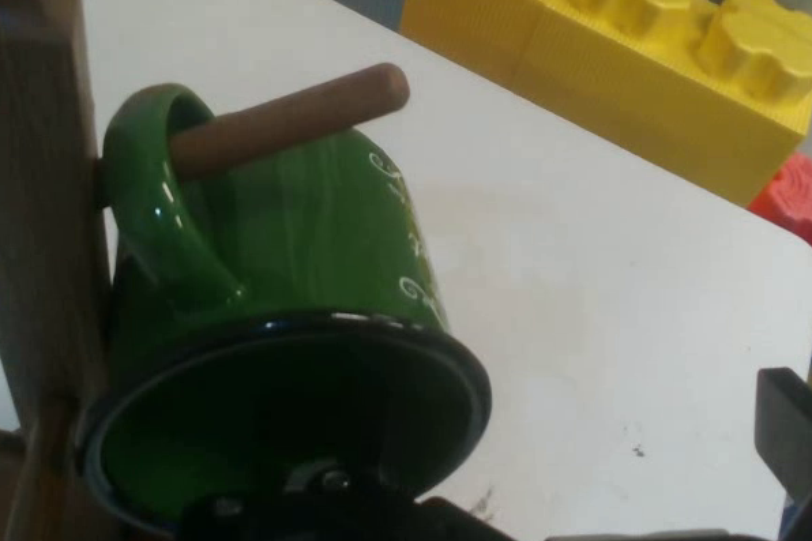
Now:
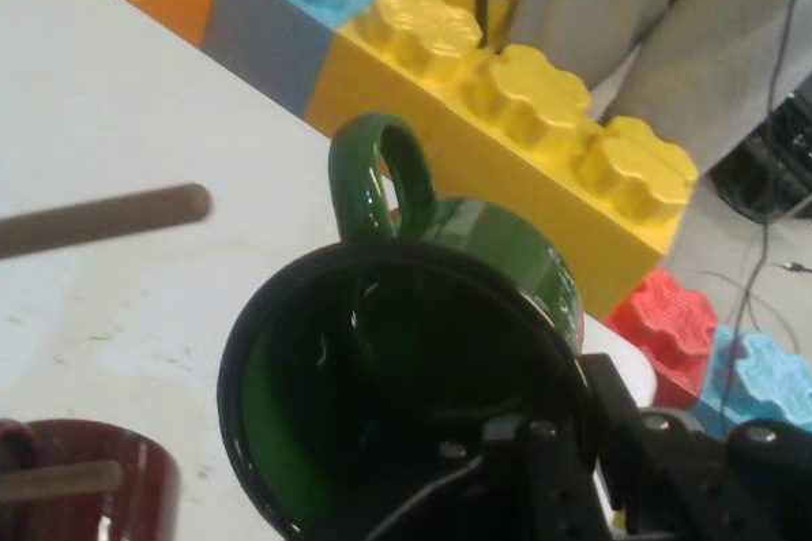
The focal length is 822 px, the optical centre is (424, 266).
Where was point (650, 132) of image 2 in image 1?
[773, 2]
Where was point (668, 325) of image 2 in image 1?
[811, 212]
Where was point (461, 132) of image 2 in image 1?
[563, 31]
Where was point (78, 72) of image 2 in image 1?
[171, 16]
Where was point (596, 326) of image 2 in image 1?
[747, 217]
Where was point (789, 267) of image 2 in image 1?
out of view
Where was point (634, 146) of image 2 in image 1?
[757, 19]
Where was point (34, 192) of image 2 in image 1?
hidden
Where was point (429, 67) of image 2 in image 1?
out of view
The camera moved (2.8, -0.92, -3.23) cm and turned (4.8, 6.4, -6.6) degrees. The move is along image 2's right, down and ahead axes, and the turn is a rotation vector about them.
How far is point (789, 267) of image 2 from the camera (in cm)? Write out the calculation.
Match in image 1: out of view, so can't triangulate
Depth ≈ 194.2 cm
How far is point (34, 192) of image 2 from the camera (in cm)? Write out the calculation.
Match in image 1: hidden, so can't triangulate
Depth ≈ 52.4 cm
